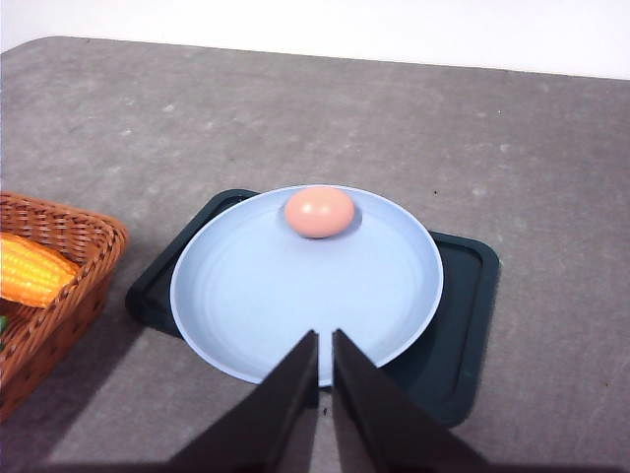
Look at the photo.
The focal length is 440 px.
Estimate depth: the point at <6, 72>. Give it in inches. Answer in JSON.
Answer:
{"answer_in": 28.3}
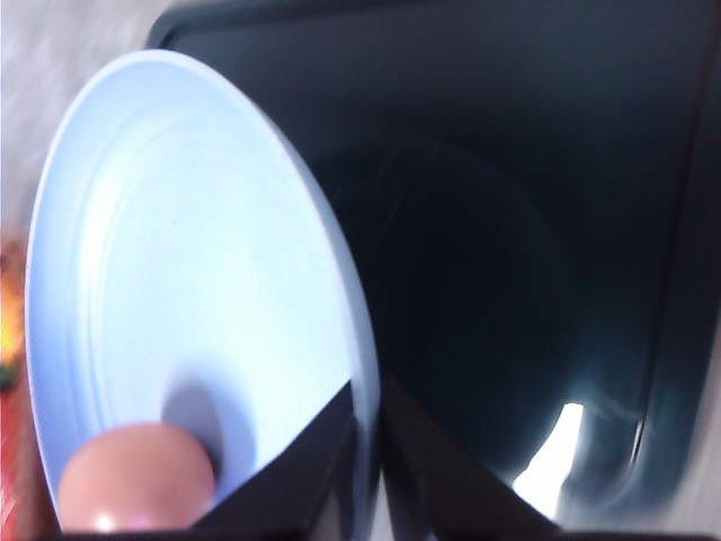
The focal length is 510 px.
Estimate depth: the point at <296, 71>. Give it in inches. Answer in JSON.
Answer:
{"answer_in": 8.0}
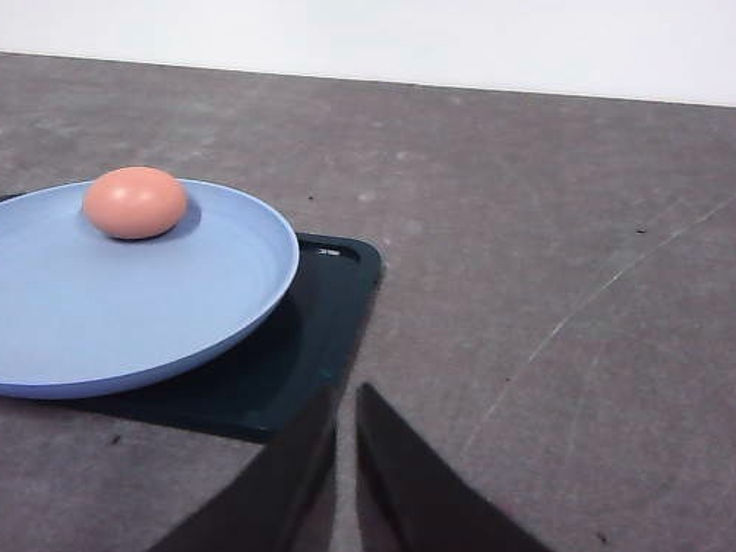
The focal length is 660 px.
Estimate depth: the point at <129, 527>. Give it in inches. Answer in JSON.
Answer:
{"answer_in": 9.7}
